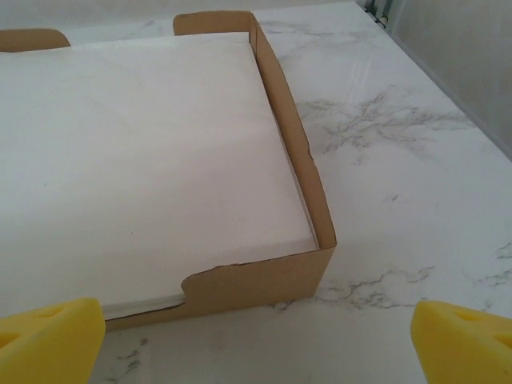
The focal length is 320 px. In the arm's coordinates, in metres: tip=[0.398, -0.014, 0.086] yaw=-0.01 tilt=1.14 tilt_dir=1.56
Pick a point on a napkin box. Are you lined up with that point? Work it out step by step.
Napkin box: at (264, 288)
Going straight down, the gripper lands at: (257, 366)
Error right in the picture ≈ 0.003 m
Error up in the picture ≈ 0.026 m
Picture right, in the arm's axes = (cos(yaw), sin(yaw)) = (cos(-0.01), sin(-0.01)) = (1.000, -0.010)
Picture up, in the arm's axes = (-sin(yaw), cos(yaw)) = (0.010, 1.000)
Move = error right * picture right + error up * picture up = 0.003 * (1.000, -0.010) + 0.026 * (0.010, 1.000) = (0.003, 0.026) m
Goal = tip + move = (0.398, -0.014) + (0.003, 0.026) = (0.401, 0.012) m
Length of the move = sqrt(0.003^2 + 0.026^2) = 0.026 m
Lined up (within 0.02 m)? 0.026 >= 0.02, so no
